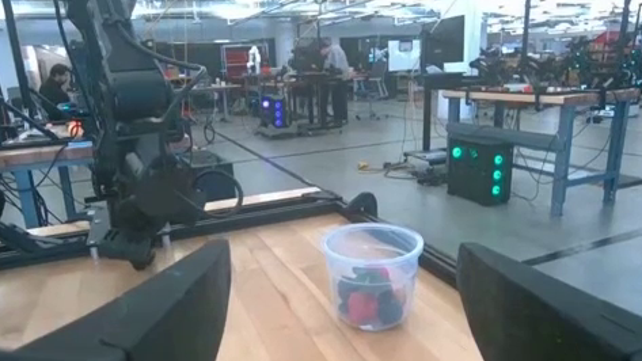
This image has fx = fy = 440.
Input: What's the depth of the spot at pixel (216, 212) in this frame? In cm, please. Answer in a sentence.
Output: Measured from the camera, the spot at pixel (216, 212) is 80.1cm away.
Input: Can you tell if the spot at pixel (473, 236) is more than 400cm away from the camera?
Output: No.
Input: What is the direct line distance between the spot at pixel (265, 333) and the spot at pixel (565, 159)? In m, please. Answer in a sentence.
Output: The vector from the spot at pixel (265, 333) to the spot at pixel (565, 159) has a length of 3.031m.
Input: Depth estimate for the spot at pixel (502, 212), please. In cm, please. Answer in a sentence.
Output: The z-distance from the camera to the spot at pixel (502, 212) is 315.2cm.
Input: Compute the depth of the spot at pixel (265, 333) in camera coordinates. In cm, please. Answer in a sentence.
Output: Along the camera's viewing axis, the spot at pixel (265, 333) is 44.6cm out.
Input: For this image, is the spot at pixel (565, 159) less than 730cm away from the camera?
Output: Yes.
